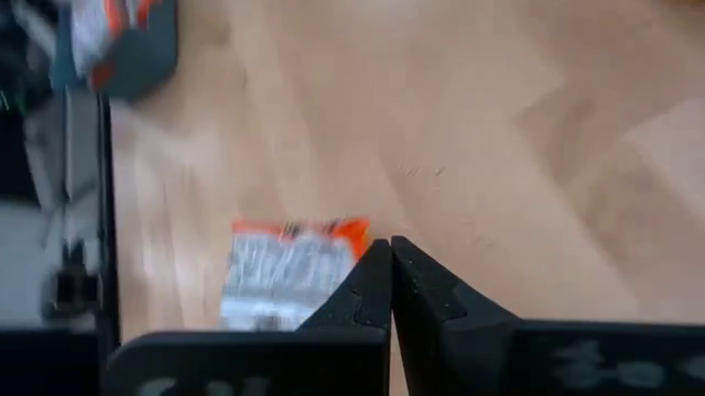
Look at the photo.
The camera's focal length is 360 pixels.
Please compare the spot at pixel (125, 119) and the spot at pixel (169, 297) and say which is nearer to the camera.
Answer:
The spot at pixel (125, 119) and the spot at pixel (169, 297) differ in depth, and the closer of them is the spot at pixel (169, 297).
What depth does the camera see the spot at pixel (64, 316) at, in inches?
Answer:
The distance from the camera to the spot at pixel (64, 316) is 14.2 in.
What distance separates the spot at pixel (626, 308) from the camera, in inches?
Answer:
The image puts the spot at pixel (626, 308) at a depth of 7.6 in.
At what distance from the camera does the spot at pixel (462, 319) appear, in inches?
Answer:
From the lens, the spot at pixel (462, 319) is about 2.4 in away.
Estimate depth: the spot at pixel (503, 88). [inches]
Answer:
From where the picture was taken, the spot at pixel (503, 88) is about 10.2 in away.
